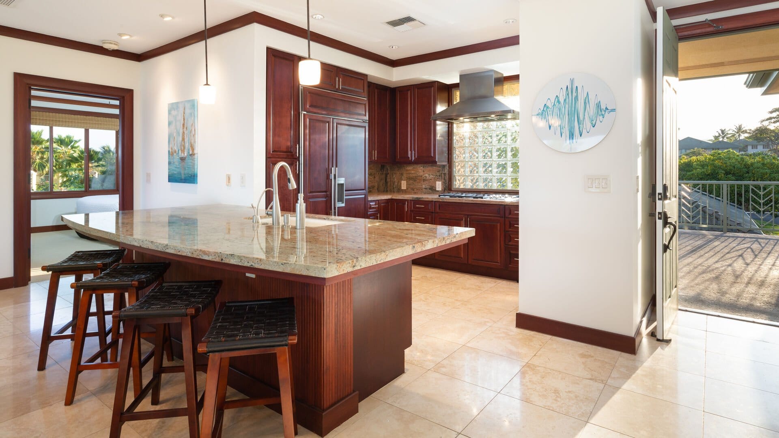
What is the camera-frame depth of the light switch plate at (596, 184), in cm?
288.1
